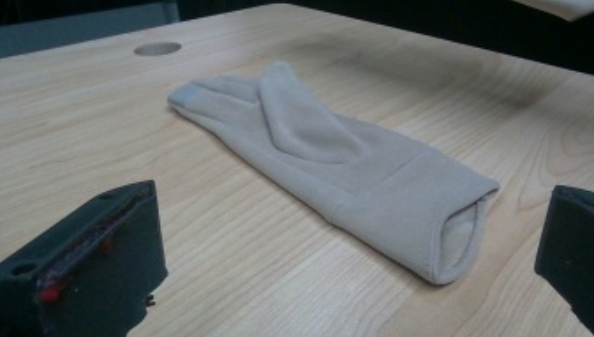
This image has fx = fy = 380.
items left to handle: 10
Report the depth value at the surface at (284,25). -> 50.3 cm.
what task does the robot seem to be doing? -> Probably picking up or handling a glove.
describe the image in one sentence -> A beige fabric glove lies on a light wood-grain table, with two dark gripper fingers at the sides of the frame.
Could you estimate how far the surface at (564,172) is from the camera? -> 22.0 cm.
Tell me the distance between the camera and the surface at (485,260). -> 16.7 cm.
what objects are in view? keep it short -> A beige glove, a light wooden table with a round hole, and two dark gripper fingers.
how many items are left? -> 10 items
